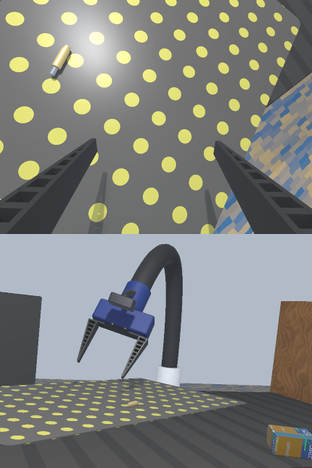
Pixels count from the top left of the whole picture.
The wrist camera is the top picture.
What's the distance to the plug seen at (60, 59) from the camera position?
Estimated at 7.4in.
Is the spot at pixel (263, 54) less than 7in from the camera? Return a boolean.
false
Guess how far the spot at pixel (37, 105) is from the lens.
About 7.2in from the camera.
